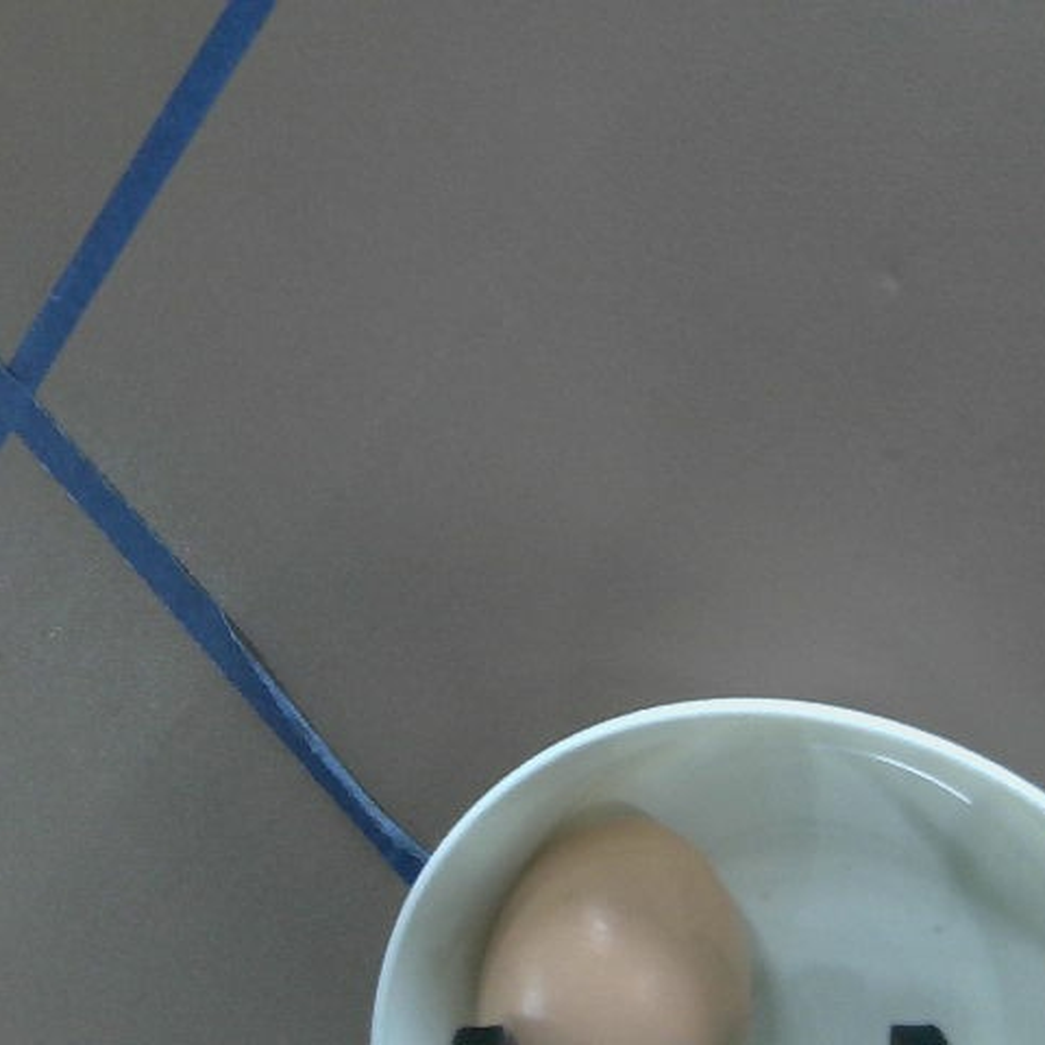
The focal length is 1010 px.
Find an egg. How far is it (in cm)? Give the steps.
Pixel: (617, 937)
Endpoints: (493, 929), (745, 929)
Size in pixels = 745 − 493 = 252 px
True size ≈ 4.0 cm
Distance from the camera = focal length × true size / size in pixels = 1010 × 4.0 / 252 = 16.0 cm
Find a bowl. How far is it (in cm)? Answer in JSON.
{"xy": [913, 887], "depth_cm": 17.0}
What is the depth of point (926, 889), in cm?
16.9
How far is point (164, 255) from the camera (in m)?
0.218
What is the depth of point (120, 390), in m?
0.224
